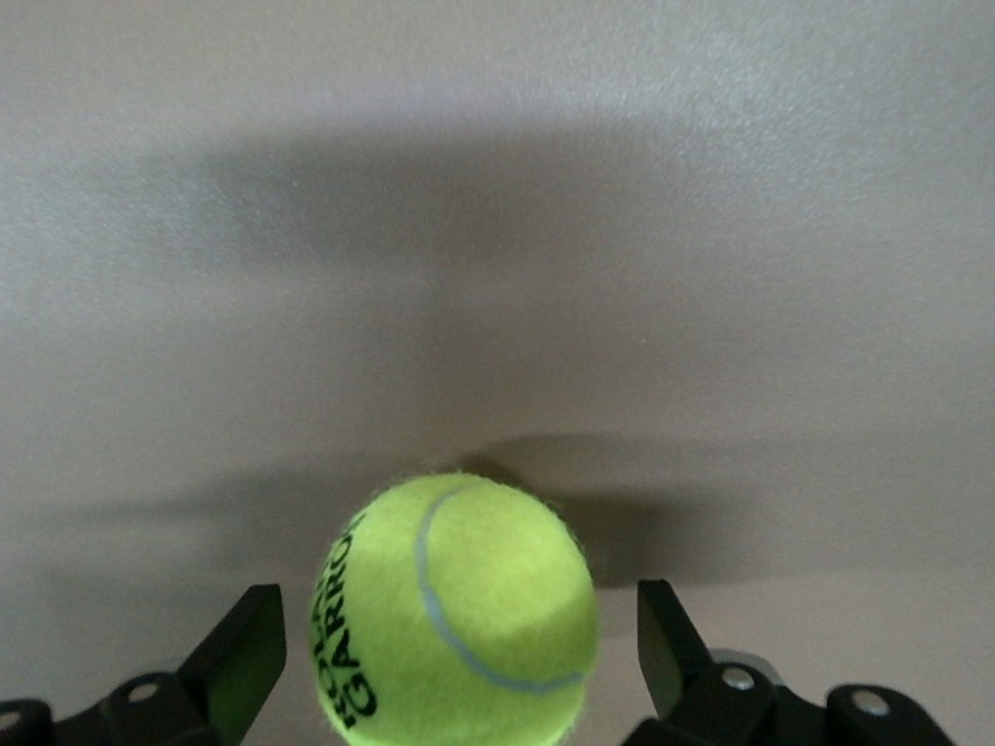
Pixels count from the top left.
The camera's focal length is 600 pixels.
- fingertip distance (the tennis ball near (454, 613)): 1.9 in.
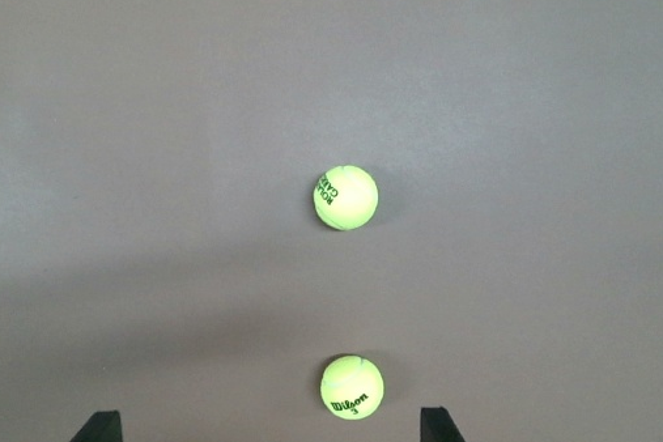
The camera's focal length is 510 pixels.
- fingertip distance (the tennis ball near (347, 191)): 14.5 in.
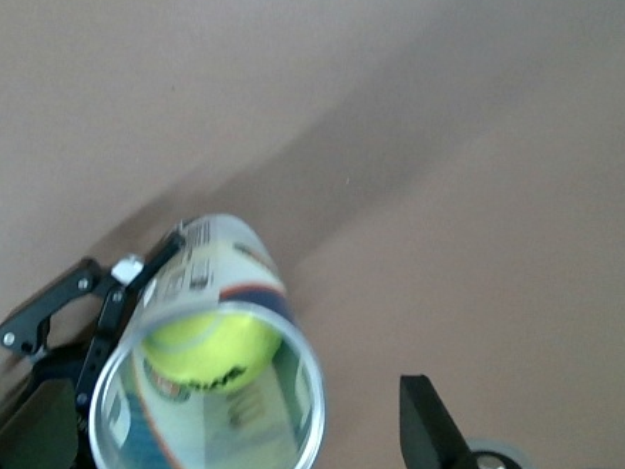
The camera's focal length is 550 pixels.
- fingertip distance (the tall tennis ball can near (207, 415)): 1.9 in.
